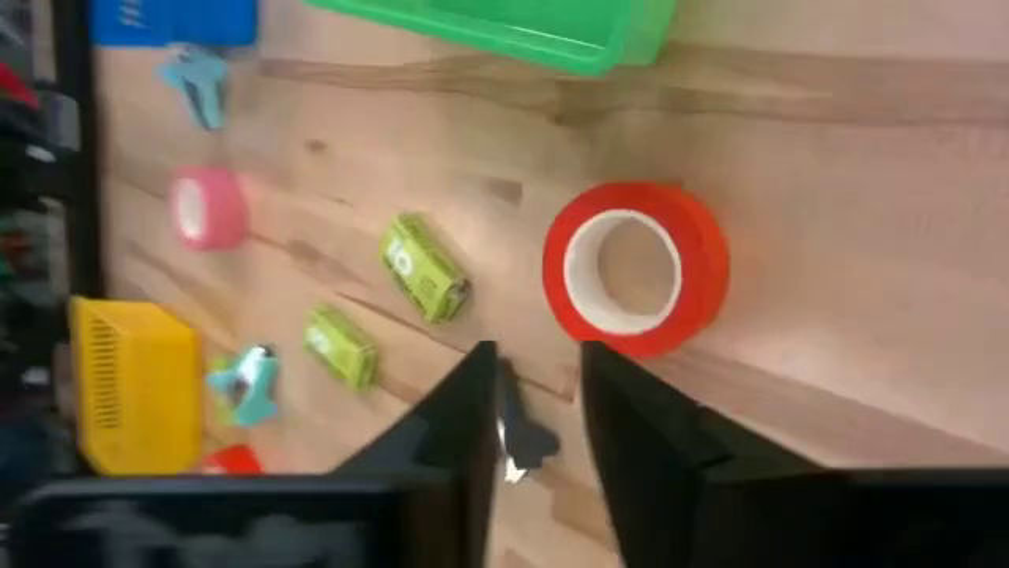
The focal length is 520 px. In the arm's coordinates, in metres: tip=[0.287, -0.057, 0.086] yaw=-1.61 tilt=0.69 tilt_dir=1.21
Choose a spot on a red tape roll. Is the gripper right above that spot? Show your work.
Red tape roll: pixel (639, 269)
Spot straight below the gripper: (680, 310)
Gap right in the image ~ -0.023 m
Gap up in the image ~ 0.010 m
Image right, in the arm's axes = (cos(yaw), sin(yaw)) = (cos(-1.61), sin(-1.61)) = (-0.039, -0.999)
Image up, in the arm's axes = (-sin(yaw), cos(yaw)) = (0.999, -0.039)
Move = gap right * image right + gap up * image up = -0.023 * (-0.039, -0.999) + 0.010 * (0.999, -0.039) = (0.011, 0.023) m
Target = tip + move = (0.287, -0.057) + (0.011, 0.023) = (0.298, -0.034) m
Length of the move = sqrt(0.011**2 + 0.023**2) = 0.025 m
Lined up (within 0.02 m)? 0.025 >= 0.02, so no
